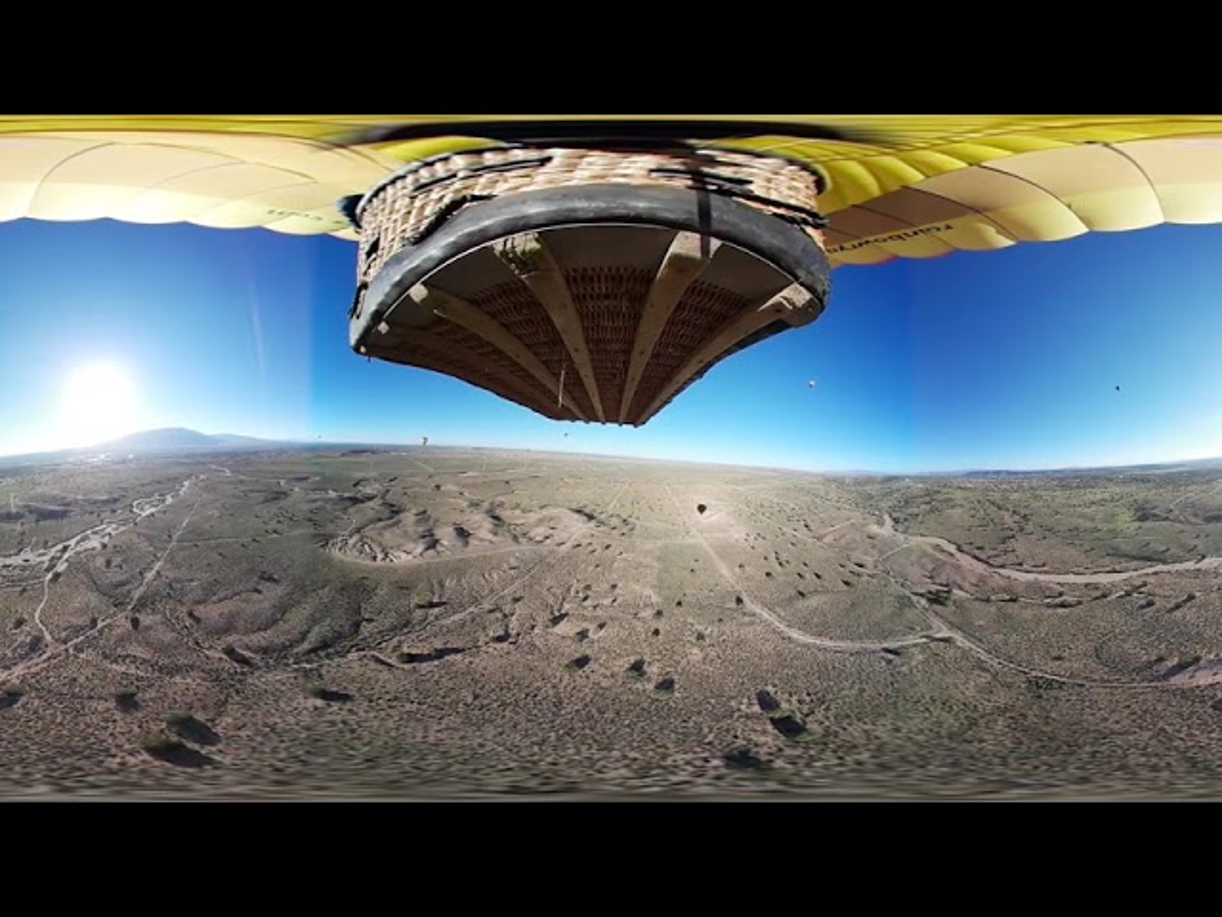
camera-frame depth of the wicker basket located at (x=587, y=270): 93 in
